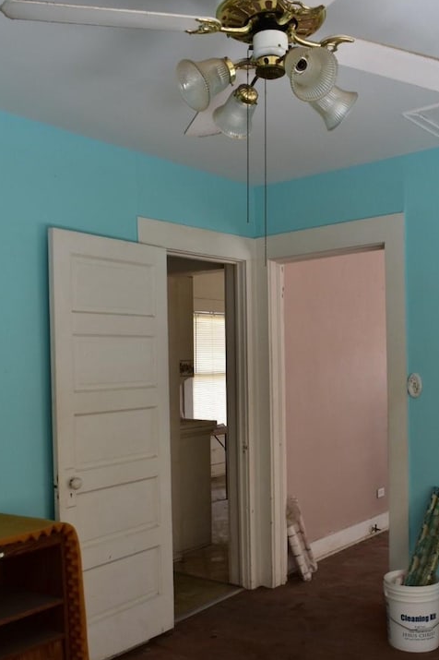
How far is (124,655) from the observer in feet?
11.3

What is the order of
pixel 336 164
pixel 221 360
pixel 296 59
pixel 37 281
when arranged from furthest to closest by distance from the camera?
pixel 221 360 > pixel 336 164 > pixel 37 281 > pixel 296 59

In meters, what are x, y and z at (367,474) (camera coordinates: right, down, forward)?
(1.24, 1.20, 5.65)

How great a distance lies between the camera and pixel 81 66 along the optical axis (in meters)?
2.74

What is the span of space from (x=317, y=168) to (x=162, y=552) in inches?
94.9

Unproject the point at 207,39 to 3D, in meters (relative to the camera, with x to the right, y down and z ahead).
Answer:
(-0.04, -1.02, 2.50)

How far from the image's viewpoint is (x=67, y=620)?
2.79 metres

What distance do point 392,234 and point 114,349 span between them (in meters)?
1.71

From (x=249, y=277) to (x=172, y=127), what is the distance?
1.34 metres

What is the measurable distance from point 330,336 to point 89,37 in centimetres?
332

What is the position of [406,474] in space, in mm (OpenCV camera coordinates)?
(1065, 825, 3843)

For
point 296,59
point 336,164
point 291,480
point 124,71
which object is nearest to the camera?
point 296,59

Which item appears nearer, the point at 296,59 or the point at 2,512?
the point at 296,59

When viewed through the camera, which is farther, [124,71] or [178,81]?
[124,71]

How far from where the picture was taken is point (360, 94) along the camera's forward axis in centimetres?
306

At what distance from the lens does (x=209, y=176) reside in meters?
4.31

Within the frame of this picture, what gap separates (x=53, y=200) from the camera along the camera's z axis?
11.2ft

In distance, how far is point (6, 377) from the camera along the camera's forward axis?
3134 mm

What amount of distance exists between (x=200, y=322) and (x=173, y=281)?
2878 mm

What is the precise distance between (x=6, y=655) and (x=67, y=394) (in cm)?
117

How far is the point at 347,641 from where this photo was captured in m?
3.52

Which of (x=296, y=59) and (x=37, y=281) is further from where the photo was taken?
(x=37, y=281)

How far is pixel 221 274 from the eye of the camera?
8.74 m
